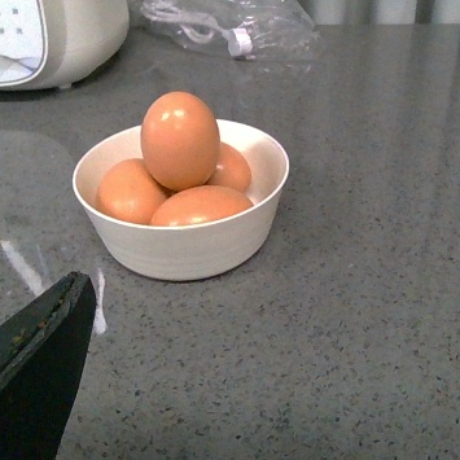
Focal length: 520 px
The round white bowl at column 188, row 244, left or right of the fingertips, and how much?
A. left by 1.5 in B. right by 1.5 in
A
Left or right: where is the egg at column 180, row 140 relative to the jaws?
A. right B. left
B
How far in the gripper's pointing direction does the round white bowl at column 188, row 244 lie beyond the fingertips?
A. 2.5 in B. 4.8 in
B
From the tips of the fingers, how far forward along the approach axis is the egg at column 180, row 140?
A. 3.7 in B. 18.9 in C. 6.4 in D. 11.0 in
C
